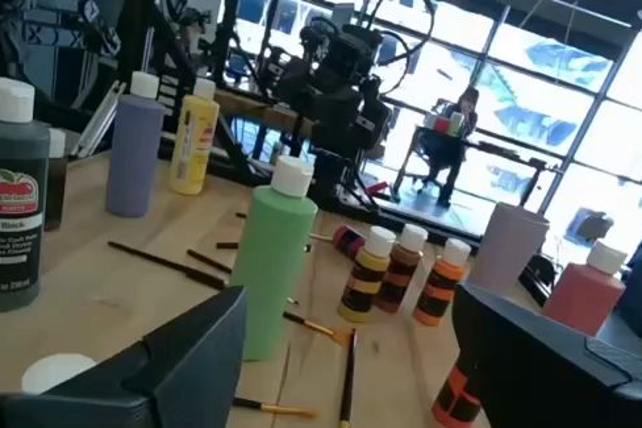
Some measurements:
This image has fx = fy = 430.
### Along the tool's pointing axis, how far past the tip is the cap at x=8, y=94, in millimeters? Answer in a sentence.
The axial distance from the jaws to the cap at x=8, y=94 is 181 mm.

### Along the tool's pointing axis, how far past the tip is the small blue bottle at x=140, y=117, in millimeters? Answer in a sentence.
The axial distance from the jaws to the small blue bottle at x=140, y=117 is 380 mm.

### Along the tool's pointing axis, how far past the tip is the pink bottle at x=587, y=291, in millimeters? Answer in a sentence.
The axial distance from the jaws to the pink bottle at x=587, y=291 is 240 mm.

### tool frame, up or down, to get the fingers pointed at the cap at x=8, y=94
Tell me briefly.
Shift up.

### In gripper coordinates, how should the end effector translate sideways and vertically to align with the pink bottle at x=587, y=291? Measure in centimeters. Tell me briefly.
You'd move 22.6 cm right and 12.6 cm down.

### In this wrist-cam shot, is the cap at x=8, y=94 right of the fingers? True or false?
False

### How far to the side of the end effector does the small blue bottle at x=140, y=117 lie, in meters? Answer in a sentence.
I need to move sideways to line up with the small blue bottle at x=140, y=117, and the move is 0.207 m left.

